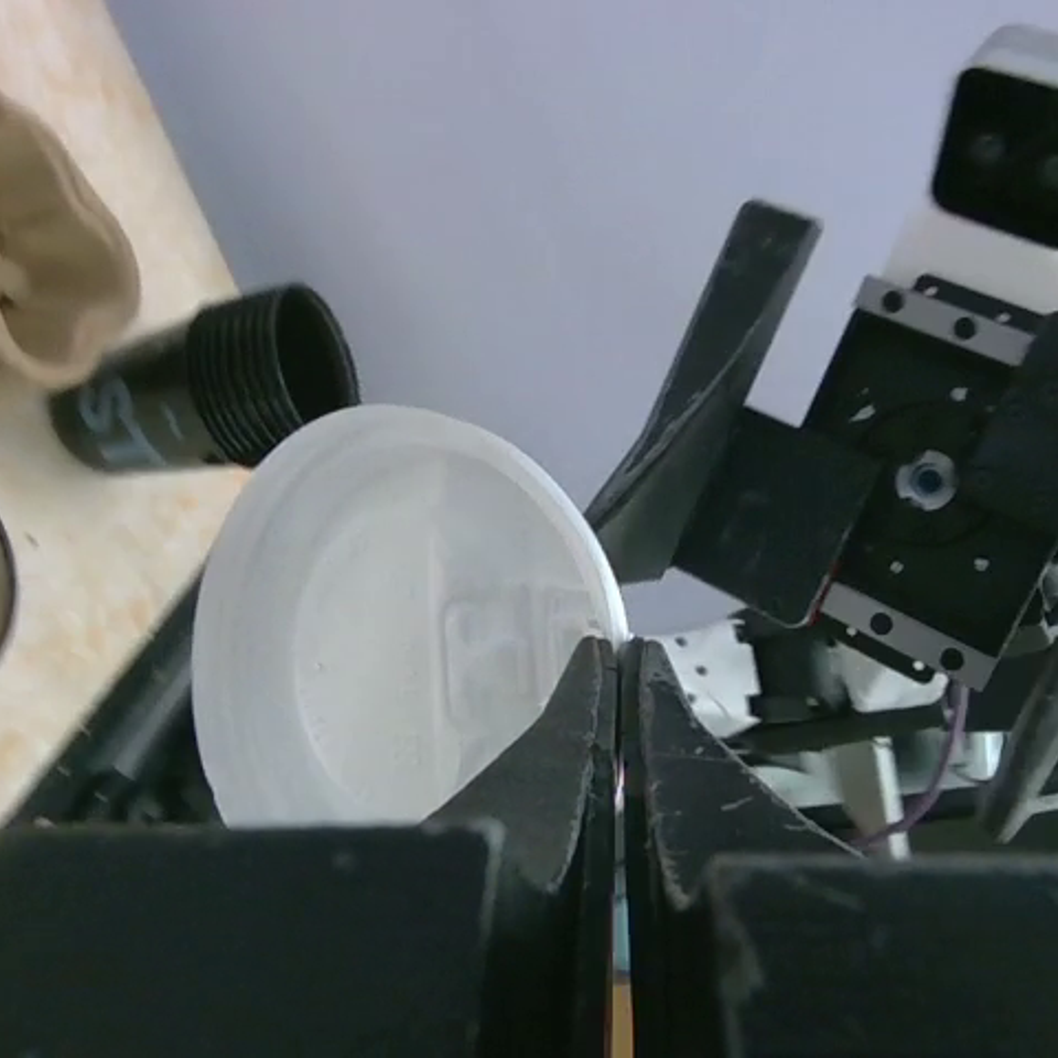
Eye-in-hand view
Which of these two is further from the camera: the lidless black cup near (210,386), the white lid? Answer in a sentence. The lidless black cup is the farther one.
In three-dimensional space, how far apart are the lidless black cup near (210,386) and the white lid near (406,583)? Tell me briefly. Straight line: 14 in.
In this image, is the lidless black cup near (210,386) narrower than 1.3 in? Return a boolean. False
